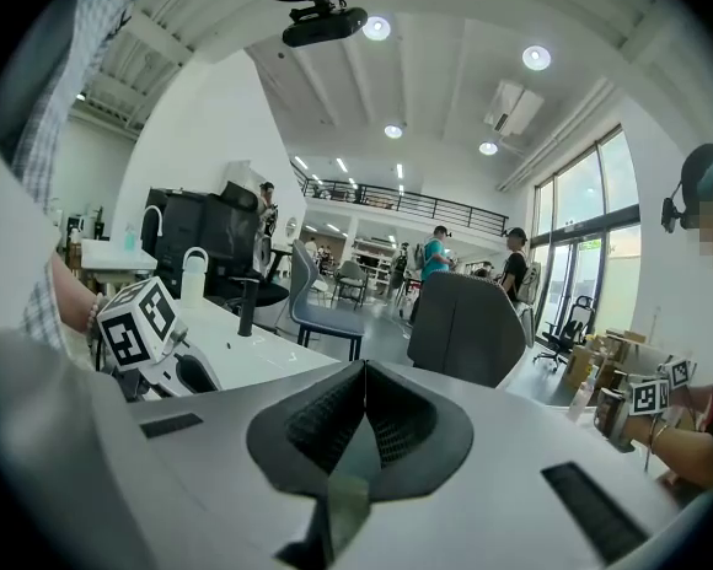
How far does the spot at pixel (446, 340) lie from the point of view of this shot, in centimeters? 59.9 centimeters
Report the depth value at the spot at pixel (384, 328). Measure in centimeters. 256.9 centimeters
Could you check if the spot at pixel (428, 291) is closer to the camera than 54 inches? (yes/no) yes
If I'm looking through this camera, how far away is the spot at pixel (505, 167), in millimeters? 4111 millimeters
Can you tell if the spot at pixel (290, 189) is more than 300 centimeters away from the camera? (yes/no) yes
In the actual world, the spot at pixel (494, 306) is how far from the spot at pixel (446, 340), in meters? 0.214 meters
